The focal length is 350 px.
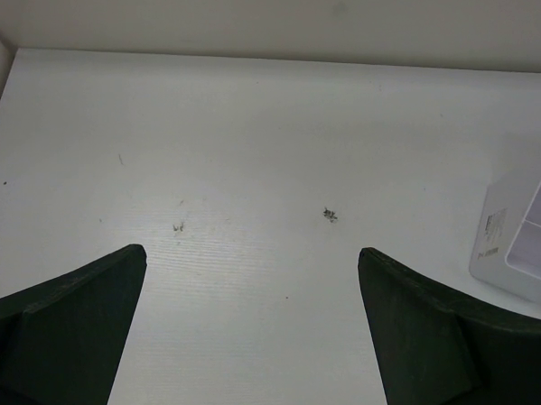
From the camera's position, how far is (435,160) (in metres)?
0.510

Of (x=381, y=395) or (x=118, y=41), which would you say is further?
(x=118, y=41)

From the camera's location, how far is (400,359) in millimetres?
104

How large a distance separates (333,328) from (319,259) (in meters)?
0.085

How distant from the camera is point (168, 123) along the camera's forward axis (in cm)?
51.4

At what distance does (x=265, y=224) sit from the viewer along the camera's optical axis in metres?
0.462

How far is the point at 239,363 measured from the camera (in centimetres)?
39.6

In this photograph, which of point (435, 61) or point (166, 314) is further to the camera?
point (435, 61)

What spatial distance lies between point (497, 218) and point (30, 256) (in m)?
0.584

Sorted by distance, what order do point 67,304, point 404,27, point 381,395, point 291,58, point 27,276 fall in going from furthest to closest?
point 291,58, point 404,27, point 27,276, point 381,395, point 67,304

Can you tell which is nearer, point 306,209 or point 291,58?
point 306,209

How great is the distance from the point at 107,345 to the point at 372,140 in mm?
472

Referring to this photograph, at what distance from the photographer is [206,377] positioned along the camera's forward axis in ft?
1.275

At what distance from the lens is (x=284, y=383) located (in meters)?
0.390

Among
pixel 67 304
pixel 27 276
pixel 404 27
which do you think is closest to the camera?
pixel 67 304

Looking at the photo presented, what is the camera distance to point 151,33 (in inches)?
20.64

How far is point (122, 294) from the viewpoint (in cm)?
12.4

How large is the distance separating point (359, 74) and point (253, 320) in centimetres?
40.5

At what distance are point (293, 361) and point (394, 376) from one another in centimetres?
31.8

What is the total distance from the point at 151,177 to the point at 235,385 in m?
0.285

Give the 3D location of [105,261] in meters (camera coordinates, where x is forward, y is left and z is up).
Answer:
(0.119, 0.057, -0.020)

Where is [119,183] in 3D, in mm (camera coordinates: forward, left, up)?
(474, 205, 26)

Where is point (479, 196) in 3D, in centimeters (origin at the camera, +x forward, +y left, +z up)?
(49.1, -28.9, 0.9)
